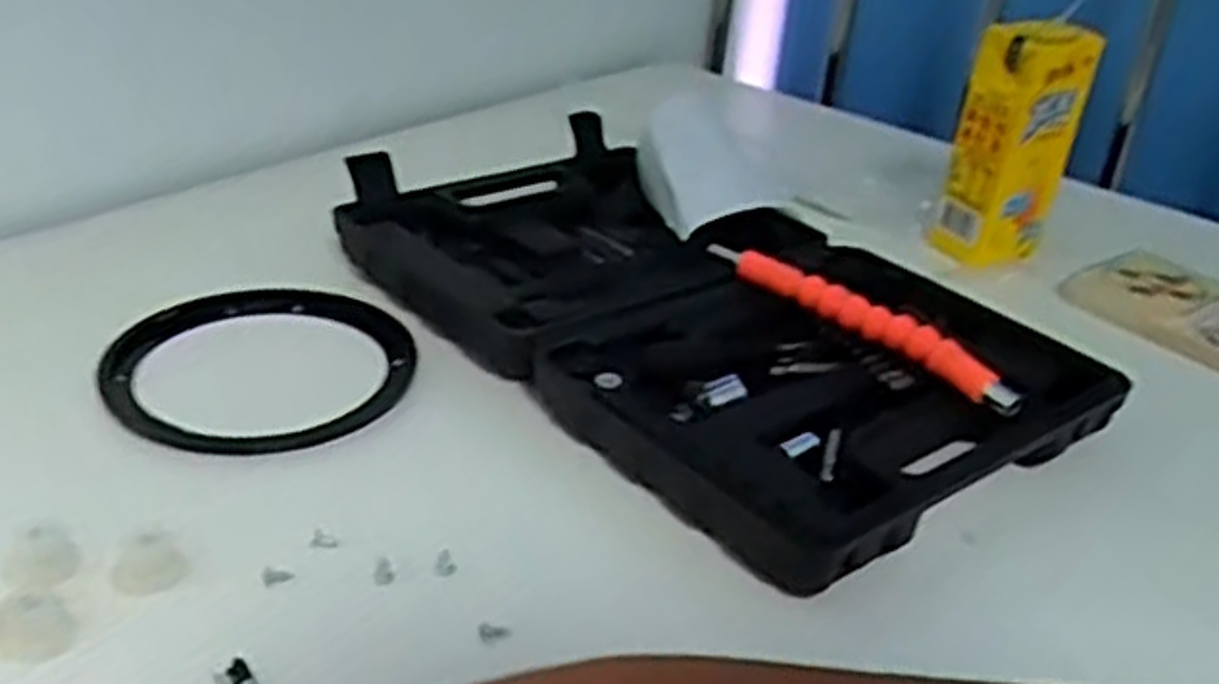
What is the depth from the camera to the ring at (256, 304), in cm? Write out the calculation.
Edge pixels: (95, 371), (414, 371)
Physical size across the view ≈ 14.1 cm
Size in the image = 414 - 95 = 319 px
Focal length ≈ 1190 px
Distance from the camera = focal length · physical size / size in the image = 1190 · 14.1 / 319 = 52.6 cm
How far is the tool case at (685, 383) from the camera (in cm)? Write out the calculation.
Edge pixels: (352, 156), (998, 470)
Physical size across the view ≈ 34.7 cm
Size in the image = √((998 - 352)² + (470 - 156)²) = 718 px
Distance from the camera = focal length · physical size / size in the image = 1190 · 34.7 / 718 = 57.5 cm
